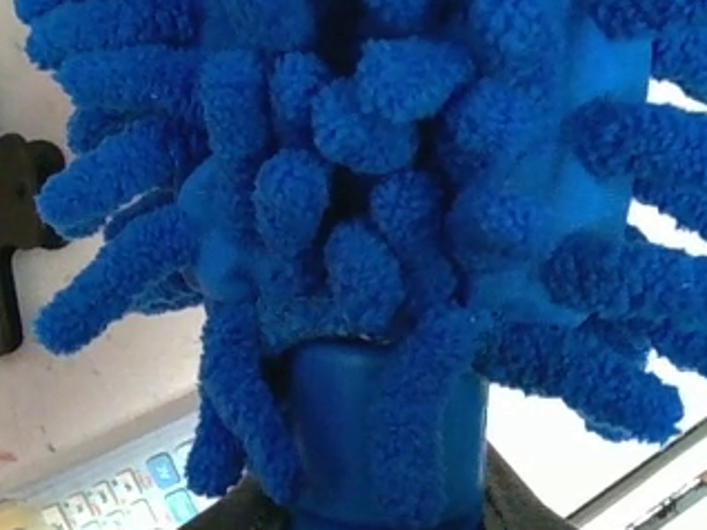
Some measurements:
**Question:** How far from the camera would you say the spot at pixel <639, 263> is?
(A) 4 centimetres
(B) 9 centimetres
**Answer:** (B)

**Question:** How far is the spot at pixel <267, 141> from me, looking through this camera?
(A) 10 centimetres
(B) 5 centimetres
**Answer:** (A)

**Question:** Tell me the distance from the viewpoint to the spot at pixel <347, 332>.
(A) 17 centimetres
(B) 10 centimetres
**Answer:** (B)

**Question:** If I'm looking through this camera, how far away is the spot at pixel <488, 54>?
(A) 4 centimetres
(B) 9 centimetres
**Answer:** (B)

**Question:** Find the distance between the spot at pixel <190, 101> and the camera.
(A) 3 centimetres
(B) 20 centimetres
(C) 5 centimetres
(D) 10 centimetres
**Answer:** (D)

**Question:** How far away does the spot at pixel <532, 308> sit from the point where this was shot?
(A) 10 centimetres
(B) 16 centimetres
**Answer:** (A)

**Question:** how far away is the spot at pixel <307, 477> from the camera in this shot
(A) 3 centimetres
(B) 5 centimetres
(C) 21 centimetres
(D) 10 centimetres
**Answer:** (D)

